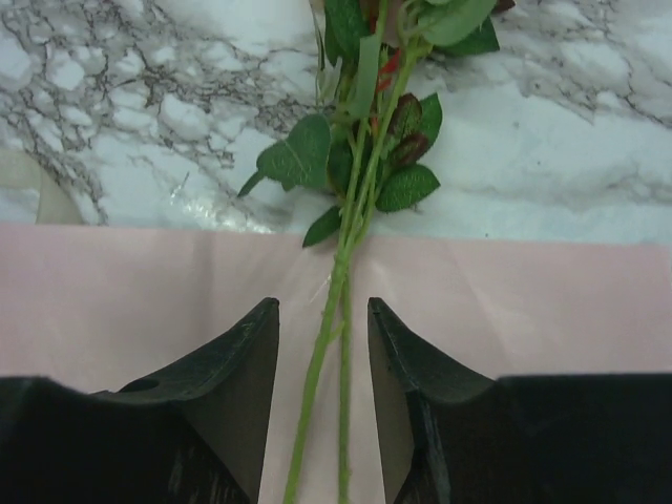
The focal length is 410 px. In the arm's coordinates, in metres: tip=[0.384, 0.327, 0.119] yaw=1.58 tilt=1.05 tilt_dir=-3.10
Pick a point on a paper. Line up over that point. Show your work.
Paper: at (103, 305)
Spot straight below the gripper: (339, 316)
Error right in the image ≈ -0.149 m
Error up in the image ≈ 0.008 m
Image right, in the arm's axes = (cos(yaw), sin(yaw)) = (cos(1.58), sin(1.58)) = (-0.009, 1.000)
Image up, in the arm's axes = (-sin(yaw), cos(yaw)) = (-1.000, -0.009)
Move = error right * image right + error up * image up = -0.149 * (-0.009, 1.000) + 0.008 * (-1.000, -0.009) = (-0.007, -0.149) m
Target = tip + move = (0.384, 0.327) + (-0.007, -0.149) = (0.377, 0.178) m
Distance to move = sqrt((-0.007)^2 + (-0.149)^2) = 0.149 m
Lined up to begin with (within 0.02 m)? 0.149 >= 0.02, so no
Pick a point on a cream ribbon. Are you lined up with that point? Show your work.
Cream ribbon: at (22, 173)
Spot straight below the gripper: (339, 316)
Error right in the image ≈ -0.212 m
Error up in the image ≈ 0.096 m
Image right, in the arm's axes = (cos(yaw), sin(yaw)) = (cos(1.58), sin(1.58)) = (-0.009, 1.000)
Image up, in the arm's axes = (-sin(yaw), cos(yaw)) = (-1.000, -0.009)
Move = error right * image right + error up * image up = -0.212 * (-0.009, 1.000) + 0.096 * (-1.000, -0.009) = (-0.094, -0.213) m
Target = tip + move = (0.384, 0.327) + (-0.094, -0.213) = (0.290, 0.114) m
Distance to move = sqrt((-0.094)^2 + (-0.213)^2) = 0.233 m
Lined up (within 0.02 m)? 0.233 >= 0.02, so no
